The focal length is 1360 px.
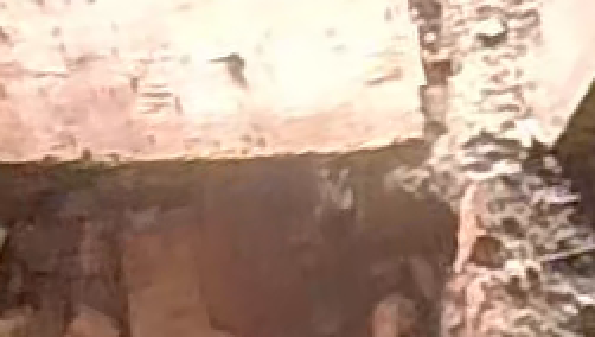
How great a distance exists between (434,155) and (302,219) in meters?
0.157

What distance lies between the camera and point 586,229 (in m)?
1.282

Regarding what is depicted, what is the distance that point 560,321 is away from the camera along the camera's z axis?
122.7 centimetres

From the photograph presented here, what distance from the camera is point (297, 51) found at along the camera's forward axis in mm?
1474

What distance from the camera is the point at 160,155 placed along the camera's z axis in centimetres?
143.2

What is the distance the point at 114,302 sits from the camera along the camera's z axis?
4.690 ft

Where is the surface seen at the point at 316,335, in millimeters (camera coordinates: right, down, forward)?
(20, 176, 1438)

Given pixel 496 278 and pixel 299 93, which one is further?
pixel 299 93

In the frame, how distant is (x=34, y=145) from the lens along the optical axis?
1401mm

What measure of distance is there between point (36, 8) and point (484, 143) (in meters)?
0.511

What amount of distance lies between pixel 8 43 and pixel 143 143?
0.190 m

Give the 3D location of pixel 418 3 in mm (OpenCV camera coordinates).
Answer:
(133, -182, 1529)

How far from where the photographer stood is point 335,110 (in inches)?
56.40

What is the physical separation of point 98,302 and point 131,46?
28.1cm

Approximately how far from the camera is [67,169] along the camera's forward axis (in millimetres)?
1422

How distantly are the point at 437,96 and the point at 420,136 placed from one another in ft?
0.165

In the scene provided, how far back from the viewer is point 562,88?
138.2 cm

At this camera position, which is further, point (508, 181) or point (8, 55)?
point (8, 55)

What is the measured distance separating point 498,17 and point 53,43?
1.559 feet

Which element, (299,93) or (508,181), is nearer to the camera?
(508,181)

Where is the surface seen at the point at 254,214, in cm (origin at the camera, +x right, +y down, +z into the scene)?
(-4.6, 4.9, 145.7)
